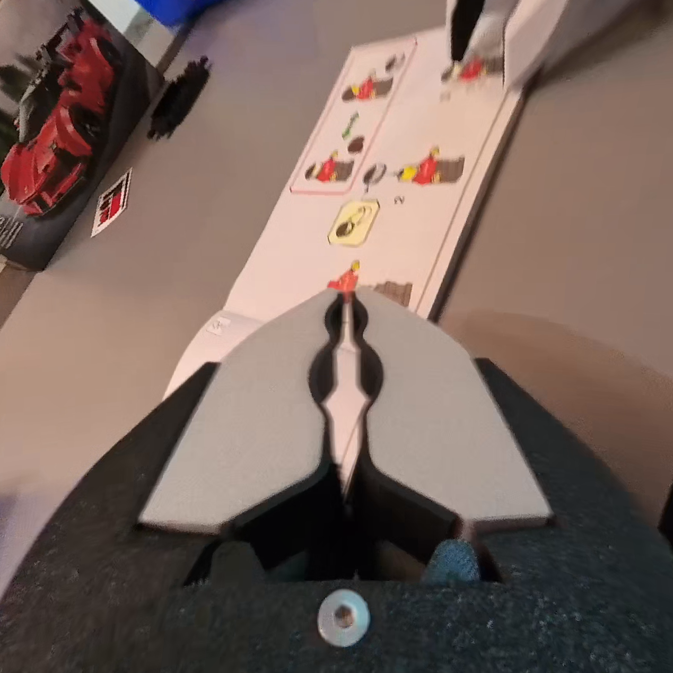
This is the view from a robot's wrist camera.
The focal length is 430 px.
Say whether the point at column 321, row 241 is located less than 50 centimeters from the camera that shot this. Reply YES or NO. YES
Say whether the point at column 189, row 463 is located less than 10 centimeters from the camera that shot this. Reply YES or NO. YES
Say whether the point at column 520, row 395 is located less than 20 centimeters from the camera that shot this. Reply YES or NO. YES
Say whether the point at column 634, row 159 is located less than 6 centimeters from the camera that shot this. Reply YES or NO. NO
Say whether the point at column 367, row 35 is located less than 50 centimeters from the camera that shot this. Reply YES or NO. YES
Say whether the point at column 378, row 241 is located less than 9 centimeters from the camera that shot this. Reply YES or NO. NO
